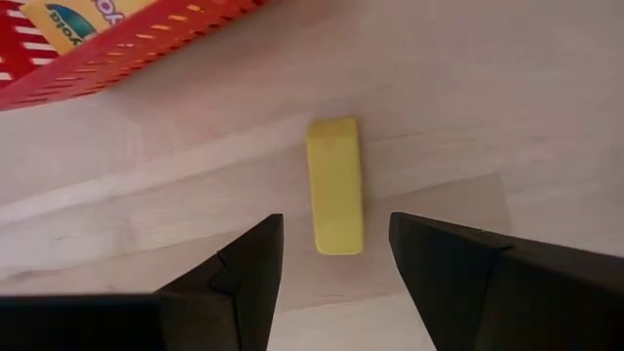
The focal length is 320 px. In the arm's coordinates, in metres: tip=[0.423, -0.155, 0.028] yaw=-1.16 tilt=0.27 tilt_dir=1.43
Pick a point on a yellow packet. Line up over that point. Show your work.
Yellow packet: at (70, 20)
Where the gripper would land: (352, 202)
Offset right in the picture ≈ -0.116 m
Offset up in the picture ≈ 0.075 m
Picture right, in the arm's axes = (cos(yaw), sin(yaw)) = (cos(-1.16), sin(-1.16)) = (0.399, -0.917)
Picture up, in the arm's axes = (-sin(yaw), cos(yaw)) = (0.917, 0.399)
Move = offset right · picture right + offset up · picture up = -0.116 · (0.399, -0.917) + 0.075 · (0.917, 0.399) = (0.022, 0.136) m
Target = tip + move = (0.423, -0.155) + (0.022, 0.136) = (0.445, -0.019) m
Length of the move = √(0.022² + 0.136²) = 0.138 m
Lined up to begin with (within 0.02 m)? 0.138 ≥ 0.02, so no
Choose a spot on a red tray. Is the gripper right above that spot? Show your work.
Red tray: at (61, 79)
Where the gripper would land: (352, 202)
Offset right in the picture ≈ -0.100 m
Offset up in the picture ≈ 0.050 m
Picture right, in the arm's axes = (cos(yaw), sin(yaw)) = (cos(-1.16), sin(-1.16)) = (0.399, -0.917)
Picture up, in the arm's axes = (-sin(yaw), cos(yaw)) = (0.917, 0.399)
Move = offset right · picture right + offset up · picture up = -0.100 · (0.399, -0.917) + 0.050 · (0.917, 0.399) = (0.006, 0.112) m
Target = tip + move = (0.423, -0.155) + (0.006, 0.112) = (0.429, -0.043) m
Length of the move = √(0.006² + 0.112²) = 0.112 m
Lined up (within 0.02 m)? 0.112 ≥ 0.02, so no
